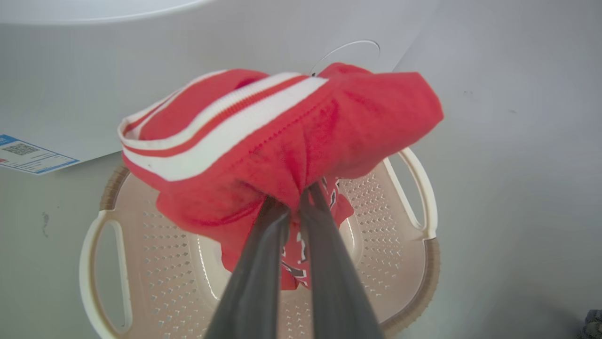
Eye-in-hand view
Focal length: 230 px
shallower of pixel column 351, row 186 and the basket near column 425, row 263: basket near column 425, row 263
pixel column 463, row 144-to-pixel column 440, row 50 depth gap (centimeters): 6.5
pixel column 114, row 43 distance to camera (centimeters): 19.3
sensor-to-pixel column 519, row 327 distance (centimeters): 33.5
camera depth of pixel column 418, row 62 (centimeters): 47.1
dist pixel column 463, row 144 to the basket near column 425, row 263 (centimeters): 30.3
